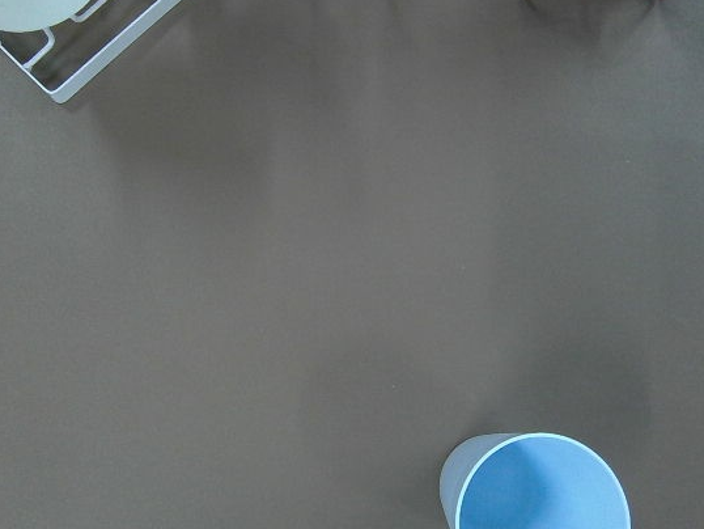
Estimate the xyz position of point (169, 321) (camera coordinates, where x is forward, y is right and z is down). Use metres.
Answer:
(0.348, -0.105, 0.033)

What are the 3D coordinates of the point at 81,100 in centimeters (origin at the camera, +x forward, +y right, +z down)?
(36.6, -16.5, -10.0)

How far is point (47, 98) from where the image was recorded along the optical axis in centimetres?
36.4

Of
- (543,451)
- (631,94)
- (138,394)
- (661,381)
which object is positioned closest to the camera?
(543,451)

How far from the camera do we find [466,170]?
37.6cm

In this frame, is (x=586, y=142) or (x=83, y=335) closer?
(x=83, y=335)

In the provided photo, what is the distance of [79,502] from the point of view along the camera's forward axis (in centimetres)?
32.8

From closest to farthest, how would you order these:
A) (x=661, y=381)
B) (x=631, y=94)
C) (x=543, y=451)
(x=543, y=451) < (x=661, y=381) < (x=631, y=94)

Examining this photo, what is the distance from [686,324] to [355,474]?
215 mm

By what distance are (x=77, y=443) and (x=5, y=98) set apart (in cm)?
21.1

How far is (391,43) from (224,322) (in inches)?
8.00

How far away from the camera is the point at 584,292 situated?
368 millimetres

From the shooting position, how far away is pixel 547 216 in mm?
374

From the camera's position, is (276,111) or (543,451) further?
(276,111)

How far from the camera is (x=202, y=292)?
0.352m

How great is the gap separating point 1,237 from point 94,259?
5.6cm

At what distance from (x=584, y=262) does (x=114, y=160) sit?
289mm

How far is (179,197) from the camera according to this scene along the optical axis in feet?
1.183

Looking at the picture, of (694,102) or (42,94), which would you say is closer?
(42,94)

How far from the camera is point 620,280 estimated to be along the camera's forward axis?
37.1 cm

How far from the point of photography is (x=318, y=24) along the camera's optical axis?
1.263ft

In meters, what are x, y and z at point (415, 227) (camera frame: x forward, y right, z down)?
(0.367, 0.038, -0.022)

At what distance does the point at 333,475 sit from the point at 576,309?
0.172 m
